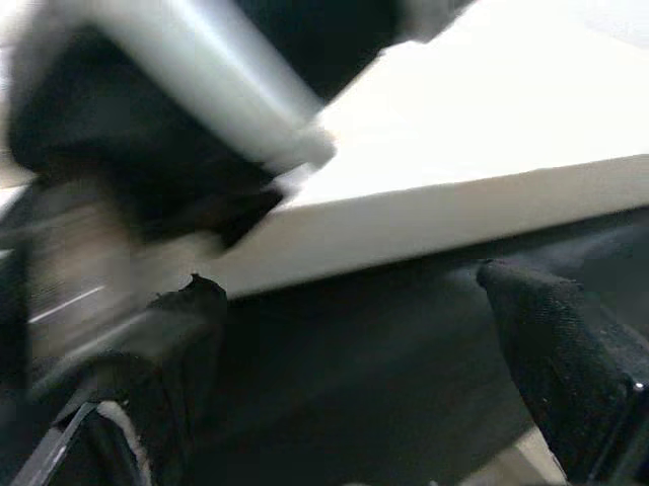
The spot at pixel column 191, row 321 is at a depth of 7.6 centimetres.
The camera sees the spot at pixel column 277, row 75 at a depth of 7.1 centimetres.
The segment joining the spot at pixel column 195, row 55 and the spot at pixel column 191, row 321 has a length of 4.5 centimetres.
